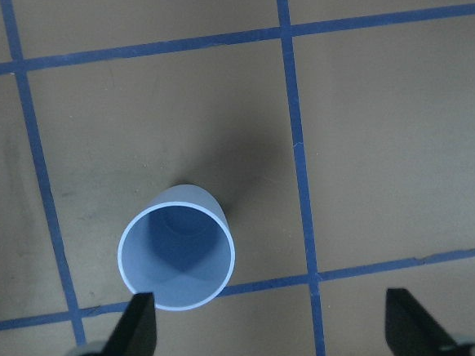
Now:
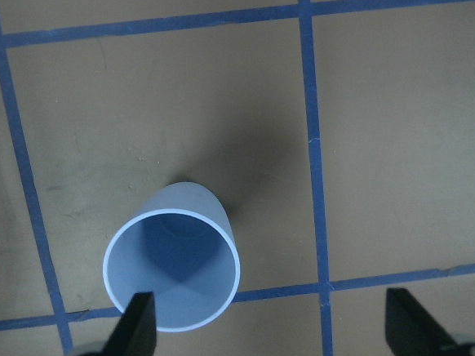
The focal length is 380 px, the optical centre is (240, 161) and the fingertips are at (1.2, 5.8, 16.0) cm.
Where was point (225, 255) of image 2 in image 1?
[222, 248]
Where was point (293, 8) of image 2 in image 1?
[275, 30]
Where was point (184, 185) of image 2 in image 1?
[185, 186]
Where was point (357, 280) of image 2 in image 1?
[342, 270]
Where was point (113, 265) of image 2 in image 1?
[125, 255]
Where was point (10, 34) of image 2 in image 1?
[30, 59]
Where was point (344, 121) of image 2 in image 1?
[324, 127]
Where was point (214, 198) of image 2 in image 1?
[211, 196]
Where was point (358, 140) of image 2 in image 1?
[337, 143]
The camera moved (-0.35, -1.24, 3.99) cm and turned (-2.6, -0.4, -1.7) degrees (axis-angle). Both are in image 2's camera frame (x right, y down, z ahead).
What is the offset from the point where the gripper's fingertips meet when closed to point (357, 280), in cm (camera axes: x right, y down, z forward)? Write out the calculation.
Same point in image 1: (342, 270)
Lens distortion: small
Corrected for the turn = (342, 270) rotated by (2.6, 0.4, 1.7) degrees = (341, 255)
Parallax in y = 255 − 280 = -25 px
Pixels from centre = 255 − 161 = 94 px
Depth = (focal length × move down − pixels from centre × move ahead) / parallax = (380 × (-1.24) − 94 × 3.99) / (-25) = (-471.2 − 375.06) / (-25) = -846.26 / (-25) = 33.9 cm
Right of the camera = (x − centre x) × depth / focal length = (357 − 240) × 33.9 / 380 = 10.4 cm
Down from the camera = (y − centre y) × depth / focal length = (280 − 161) × 33.9 / 380 = 10.6 cm
Offset = (right, down, depth) − fingertips = (10.4, 10.6, 33.9) − (1.2, 5.8, 16.0) = (9.2, 4.8, 17.9) cm
Between the fingers? no
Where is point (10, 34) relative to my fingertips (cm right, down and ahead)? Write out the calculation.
Same point in image 1: (30, 59)
Lens distortion: small
Corrected for the turn = (30, 59) rotated by (2.6, 0.4, 1.7) degrees = (34, 34)
Parallax in x = 34 − 10 = 24 px
Pixels from centre = 34 − 240 = -206 px
Depth = (focal length × move right − pixels from centre × move ahead) / parallax = (380 × (-0.35) − (-206) × 3.99) / 24 = (-133 − (-821.94)) / 24 = 688.94 / 24 = 28.7 cm
Right of the camera ≈ -17.5 cm
Down from the camera ≈ -9.7 cm
Offset = (right, down, depth) − fingertips = (-17.5, -9.7, 28.7) − (1.2, 5.8, 16.0) = (-18.7, -15.5, 12.7) cm
Between the fingers? no
